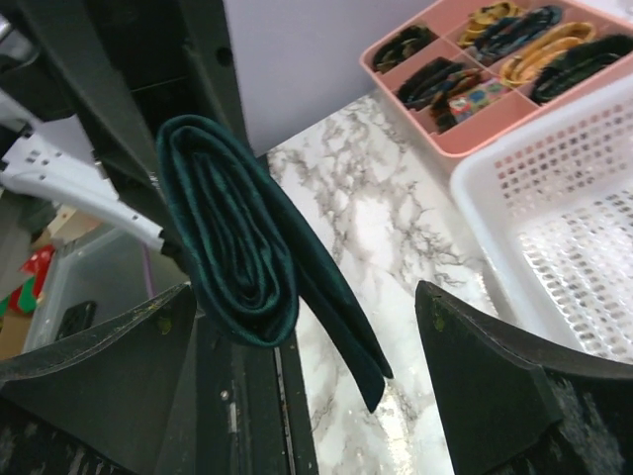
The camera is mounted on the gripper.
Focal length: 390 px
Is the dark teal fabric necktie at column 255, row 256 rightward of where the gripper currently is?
No
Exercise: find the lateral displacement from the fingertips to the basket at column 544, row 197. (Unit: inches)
About 9.9 in to the right.
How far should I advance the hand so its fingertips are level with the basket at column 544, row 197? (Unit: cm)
The basket at column 544, row 197: 22.1 cm.
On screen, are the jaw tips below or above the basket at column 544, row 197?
The jaw tips appear below the basket at column 544, row 197 in the picture.
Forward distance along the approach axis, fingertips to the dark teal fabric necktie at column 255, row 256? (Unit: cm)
Close to 1.0 cm.
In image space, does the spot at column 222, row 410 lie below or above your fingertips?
The spot at column 222, row 410 appears below the fingertips in the photo.
